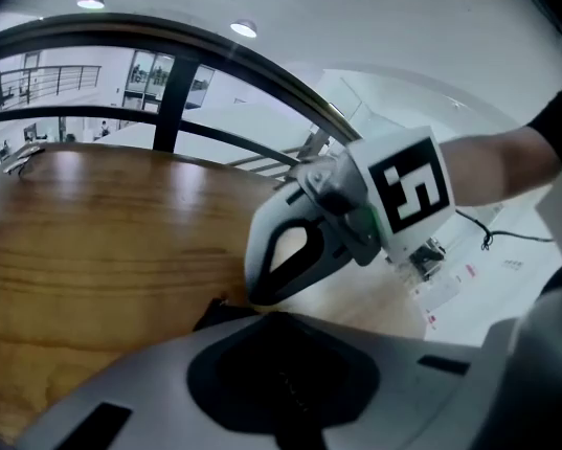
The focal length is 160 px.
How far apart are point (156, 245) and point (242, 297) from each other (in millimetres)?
113

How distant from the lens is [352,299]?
0.846ft

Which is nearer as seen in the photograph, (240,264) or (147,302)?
(147,302)

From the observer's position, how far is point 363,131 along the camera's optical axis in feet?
11.06

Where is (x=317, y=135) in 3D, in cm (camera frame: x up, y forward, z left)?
(128.4, 209.0, -52.7)

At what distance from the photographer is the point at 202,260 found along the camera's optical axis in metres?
0.17

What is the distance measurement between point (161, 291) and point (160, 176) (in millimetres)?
210

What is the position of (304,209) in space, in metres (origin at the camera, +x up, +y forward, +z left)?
(0.013, 0.131, -0.019)

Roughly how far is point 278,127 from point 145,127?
1512 mm

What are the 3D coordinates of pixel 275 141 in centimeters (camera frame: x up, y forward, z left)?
(110.6, 197.3, 6.3)

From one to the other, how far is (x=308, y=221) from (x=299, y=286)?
0.06m

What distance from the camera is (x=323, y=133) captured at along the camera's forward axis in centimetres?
203.7

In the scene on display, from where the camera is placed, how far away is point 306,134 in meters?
2.11

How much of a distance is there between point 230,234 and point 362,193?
0.18 metres

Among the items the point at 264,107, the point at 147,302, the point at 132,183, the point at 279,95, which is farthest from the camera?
the point at 264,107

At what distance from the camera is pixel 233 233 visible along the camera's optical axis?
22.4cm

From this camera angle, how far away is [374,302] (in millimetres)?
287

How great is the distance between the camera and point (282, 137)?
1974 millimetres

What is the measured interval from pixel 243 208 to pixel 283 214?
0.17 metres

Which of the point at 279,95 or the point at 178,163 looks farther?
the point at 279,95

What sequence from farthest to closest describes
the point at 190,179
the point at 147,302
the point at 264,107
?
the point at 264,107 > the point at 190,179 > the point at 147,302

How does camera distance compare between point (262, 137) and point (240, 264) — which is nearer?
point (240, 264)

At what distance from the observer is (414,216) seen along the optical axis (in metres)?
0.10
